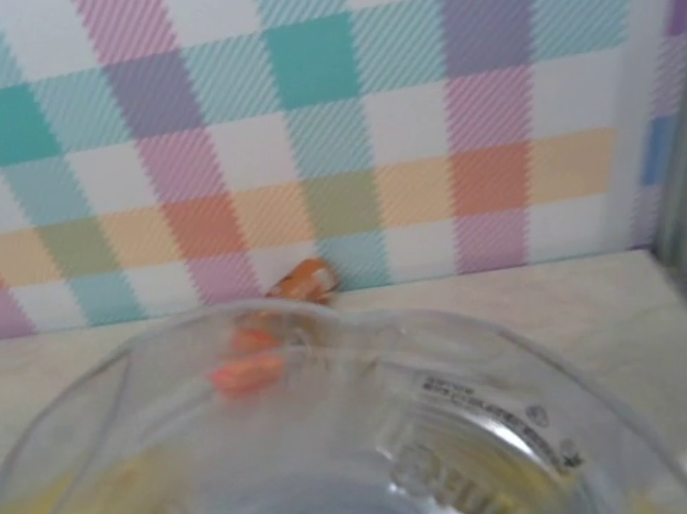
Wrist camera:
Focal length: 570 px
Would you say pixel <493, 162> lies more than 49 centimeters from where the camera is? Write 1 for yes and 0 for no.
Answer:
1
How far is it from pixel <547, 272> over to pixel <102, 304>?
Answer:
~59.5 centimeters
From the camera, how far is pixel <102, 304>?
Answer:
~77.9 centimeters
